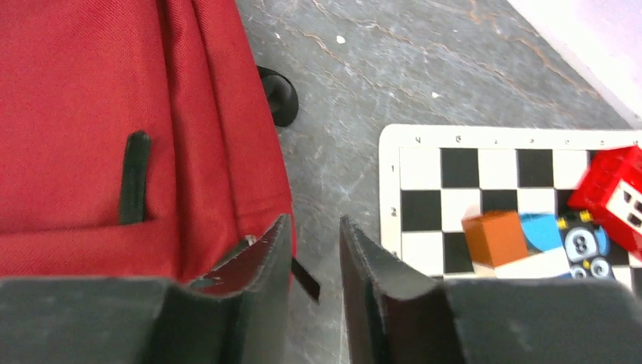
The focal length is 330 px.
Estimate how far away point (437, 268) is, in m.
0.281
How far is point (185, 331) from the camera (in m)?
0.039
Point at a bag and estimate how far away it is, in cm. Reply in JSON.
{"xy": [130, 79], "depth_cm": 16.6}
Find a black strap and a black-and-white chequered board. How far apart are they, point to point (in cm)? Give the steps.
Black strap: at (279, 89), depth ≈ 25.0 cm
Black-and-white chequered board: at (460, 171), depth ≈ 29.1 cm
Offset in the image plane ≈ 16.8 cm
Depth offset = 29.1 − 25.0 = 4.1 cm
Total distance = √(offset in the image plane² + depth offset²) = √(16.8² + 4.1²) = 17.3 cm
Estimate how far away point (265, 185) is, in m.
0.195
